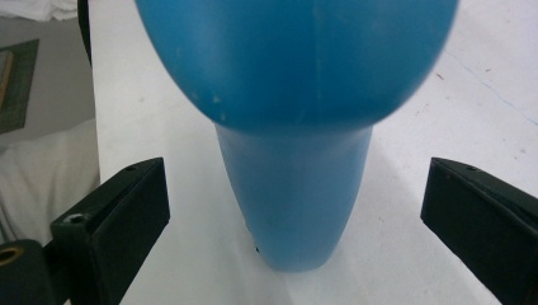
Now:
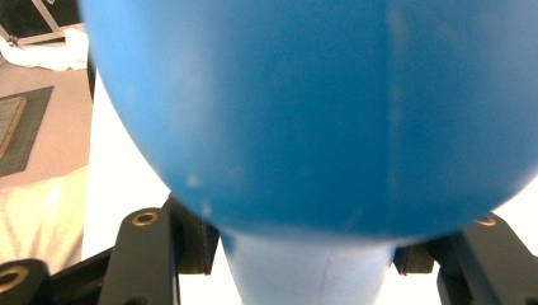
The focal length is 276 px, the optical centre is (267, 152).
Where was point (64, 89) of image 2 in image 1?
[50, 42]
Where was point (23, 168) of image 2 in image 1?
[22, 125]
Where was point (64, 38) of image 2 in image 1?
out of view
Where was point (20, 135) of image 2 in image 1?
[13, 91]
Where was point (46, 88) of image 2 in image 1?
[31, 41]
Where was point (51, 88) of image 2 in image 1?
[37, 41]
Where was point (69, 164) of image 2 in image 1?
[67, 120]
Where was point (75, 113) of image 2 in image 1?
[66, 68]
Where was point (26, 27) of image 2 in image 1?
out of view
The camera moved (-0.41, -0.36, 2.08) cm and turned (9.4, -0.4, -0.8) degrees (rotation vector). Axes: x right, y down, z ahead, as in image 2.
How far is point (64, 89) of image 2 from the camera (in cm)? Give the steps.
Same point in image 1: (50, 42)
Lens distortion: small
Without the rotation = (50, 42) rotated by (-9.4, 0.4, 0.8) degrees = (65, 89)
Disparity in x = 65 - 64 = 1 px, too small to triangulate
Depth by eye ≈ 136.3 cm
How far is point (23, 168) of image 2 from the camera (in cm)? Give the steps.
Same point in image 1: (22, 125)
Lens distortion: small
Without the rotation = (22, 125) rotated by (-9.4, 0.4, 0.8) degrees = (26, 167)
Disparity in x = 26 - 23 = 3 px, too small to triangulate
Depth by eye ≈ 105.2 cm
